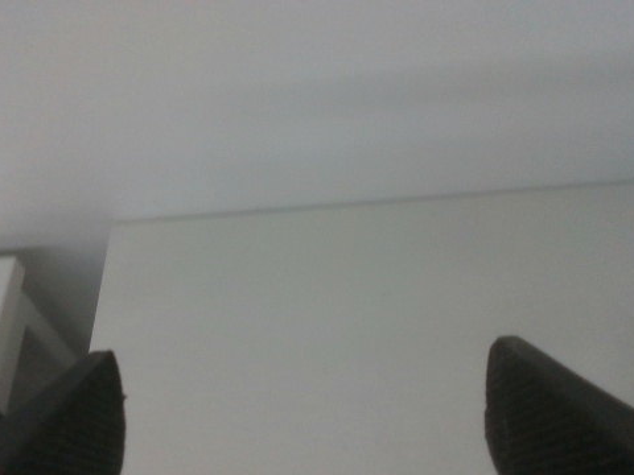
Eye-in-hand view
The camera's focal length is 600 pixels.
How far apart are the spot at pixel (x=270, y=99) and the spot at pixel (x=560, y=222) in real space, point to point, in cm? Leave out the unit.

32.8

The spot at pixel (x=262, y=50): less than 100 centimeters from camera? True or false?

True.

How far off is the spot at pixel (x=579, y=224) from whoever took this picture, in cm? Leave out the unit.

62.8

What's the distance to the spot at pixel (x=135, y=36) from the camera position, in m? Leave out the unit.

0.481

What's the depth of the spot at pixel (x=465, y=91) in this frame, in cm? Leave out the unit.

54.0

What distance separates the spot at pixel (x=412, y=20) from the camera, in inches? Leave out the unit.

19.0

